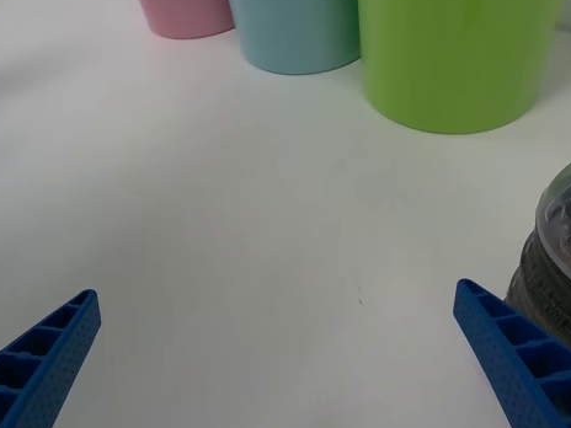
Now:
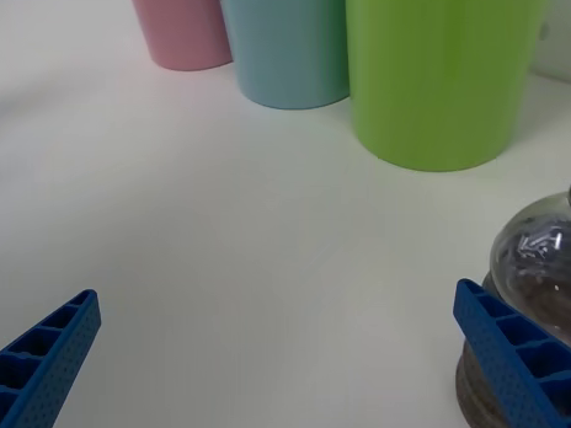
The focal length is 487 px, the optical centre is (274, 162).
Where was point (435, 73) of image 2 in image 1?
[455, 24]
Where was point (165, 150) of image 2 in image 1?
[166, 121]
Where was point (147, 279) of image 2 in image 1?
[149, 257]
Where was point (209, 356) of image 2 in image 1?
[218, 336]
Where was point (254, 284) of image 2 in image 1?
[263, 259]
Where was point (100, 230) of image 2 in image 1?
[99, 206]
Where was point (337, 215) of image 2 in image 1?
[351, 184]
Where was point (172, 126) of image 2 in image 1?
[173, 96]
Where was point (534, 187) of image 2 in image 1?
[563, 148]
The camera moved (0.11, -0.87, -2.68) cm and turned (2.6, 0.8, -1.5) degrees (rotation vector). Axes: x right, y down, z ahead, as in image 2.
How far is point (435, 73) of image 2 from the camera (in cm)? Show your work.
Match in image 1: (455, 24)
Lens distortion: small
Corrected for the turn = (455, 24) rotated by (-2.6, -0.8, 1.5) degrees = (448, 53)
Disparity in y = 53 - 73 = -20 px
Pixels from centre = 53 - 162 = -109 px
Depth = (focal length * move down - pixels from centre * move ahead) / disparity = (487 * (-0.87) - (-109) * (-2.68)) / (-20) = (-423.69 - 292.12) / (-20) = -715.81 / (-20) = 35.8 cm
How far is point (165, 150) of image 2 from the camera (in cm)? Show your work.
Match in image 1: (166, 121)
Lens distortion: small
Corrected for the turn = (166, 121) rotated by (-2.6, -0.8, 1.5) degrees = (160, 140)
Disparity in y = 140 - 150 = -10 px
Pixels from centre = 140 - 162 = -22 px
Depth = (focal length * move down - pixels from centre * move ahead) / disparity = (487 * (-0.87) - (-22) * (-2.68)) / (-10) = (-423.69 - 58.96) / (-10) = -482.65 / (-10) = 48.3 cm
